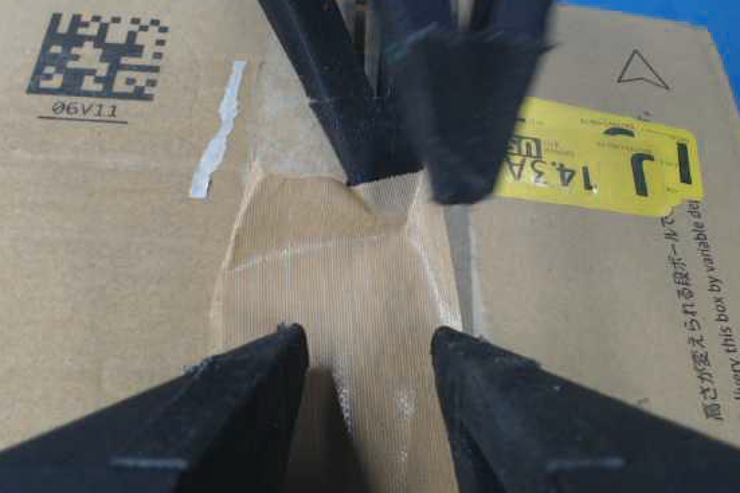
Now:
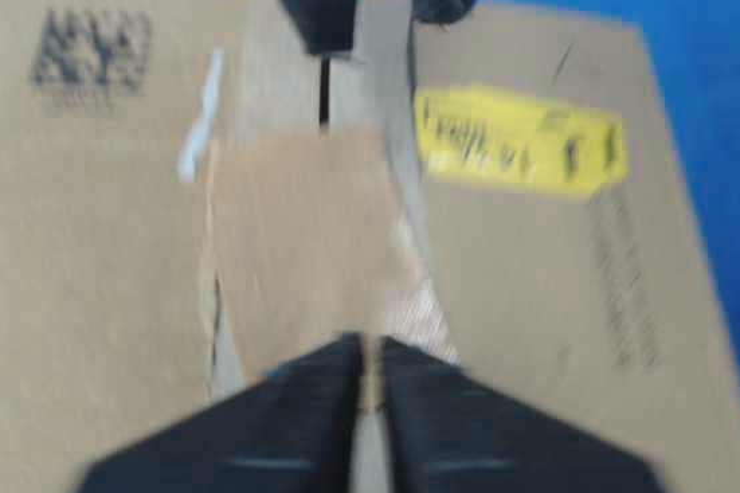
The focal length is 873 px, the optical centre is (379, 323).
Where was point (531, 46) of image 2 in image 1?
[589, 53]
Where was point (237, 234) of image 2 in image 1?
[258, 263]
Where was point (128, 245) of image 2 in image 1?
[133, 276]
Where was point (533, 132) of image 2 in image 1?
[594, 150]
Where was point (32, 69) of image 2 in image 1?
[32, 78]
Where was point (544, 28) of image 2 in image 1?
[603, 34]
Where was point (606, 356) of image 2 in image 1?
[690, 408]
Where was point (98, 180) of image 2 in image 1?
[101, 202]
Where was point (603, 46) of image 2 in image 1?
[669, 53]
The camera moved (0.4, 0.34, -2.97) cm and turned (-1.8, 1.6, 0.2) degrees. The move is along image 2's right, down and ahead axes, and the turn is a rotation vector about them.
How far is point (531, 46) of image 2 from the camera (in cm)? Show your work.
In image 1: (589, 53)
Lens distortion: small
Without the rotation = (589, 53) rotated by (1.8, -1.6, -0.2) degrees = (564, 24)
Disparity in x = 564 - 531 = 33 px
Pixels from centre = 564 - 379 = 185 px
Depth = (focal length · move right - pixels from centre · move ahead) / disparity = (873 · 0.4 - 185 · (-2.97)) / 33 = (349.2 - (-549.45)) / 33 = 898.65 / 33 = 27.2 cm
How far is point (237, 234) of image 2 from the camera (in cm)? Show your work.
In image 1: (258, 263)
Lens distortion: small
Without the rotation = (258, 263) rotated by (1.8, -1.6, -0.2) degrees = (232, 236)
Disparity in x = 232 - 237 = -5 px, too small to triangulate
Depth ≈ 21.4 cm
